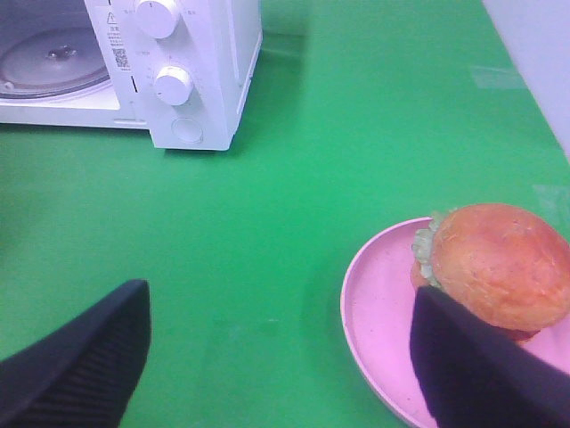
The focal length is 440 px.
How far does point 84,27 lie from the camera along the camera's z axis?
26.14 inches

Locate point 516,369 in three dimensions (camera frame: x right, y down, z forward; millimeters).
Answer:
(41, 31, 81)

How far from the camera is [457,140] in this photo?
0.55 metres

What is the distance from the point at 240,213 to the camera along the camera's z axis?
471 millimetres

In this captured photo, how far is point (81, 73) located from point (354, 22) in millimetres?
440

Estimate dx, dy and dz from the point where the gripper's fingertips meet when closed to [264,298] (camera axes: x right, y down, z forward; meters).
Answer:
(-0.020, 0.060, 0.282)

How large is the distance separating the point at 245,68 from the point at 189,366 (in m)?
0.37

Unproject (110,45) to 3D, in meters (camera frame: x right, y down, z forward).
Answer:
(-0.170, -0.148, 0.437)

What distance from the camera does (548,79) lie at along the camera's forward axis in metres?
0.59

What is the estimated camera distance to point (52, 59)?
606 millimetres

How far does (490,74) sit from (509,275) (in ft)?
1.49

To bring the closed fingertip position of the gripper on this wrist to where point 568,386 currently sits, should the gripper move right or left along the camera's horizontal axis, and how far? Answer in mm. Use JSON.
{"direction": "right", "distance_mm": 49}

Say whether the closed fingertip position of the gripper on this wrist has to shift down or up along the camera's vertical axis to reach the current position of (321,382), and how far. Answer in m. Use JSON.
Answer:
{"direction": "down", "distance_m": 0.114}

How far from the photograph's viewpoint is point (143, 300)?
4.40 inches

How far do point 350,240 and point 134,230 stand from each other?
0.22 meters

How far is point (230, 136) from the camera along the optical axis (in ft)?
1.69

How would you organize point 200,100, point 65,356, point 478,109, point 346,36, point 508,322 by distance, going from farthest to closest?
point 346,36, point 478,109, point 200,100, point 508,322, point 65,356

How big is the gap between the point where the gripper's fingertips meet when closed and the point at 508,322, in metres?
0.21

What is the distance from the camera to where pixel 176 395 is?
348 millimetres

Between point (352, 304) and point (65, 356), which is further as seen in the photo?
point (352, 304)

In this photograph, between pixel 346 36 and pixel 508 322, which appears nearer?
pixel 508 322

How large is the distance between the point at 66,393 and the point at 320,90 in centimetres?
58.5

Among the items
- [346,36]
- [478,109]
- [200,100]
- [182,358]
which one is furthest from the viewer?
[346,36]

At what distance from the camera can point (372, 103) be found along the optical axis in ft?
1.97

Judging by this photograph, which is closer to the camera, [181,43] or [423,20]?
[181,43]

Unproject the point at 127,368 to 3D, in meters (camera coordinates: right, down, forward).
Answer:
(-0.036, 0.039, 0.103)

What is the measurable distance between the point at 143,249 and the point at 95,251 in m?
0.05
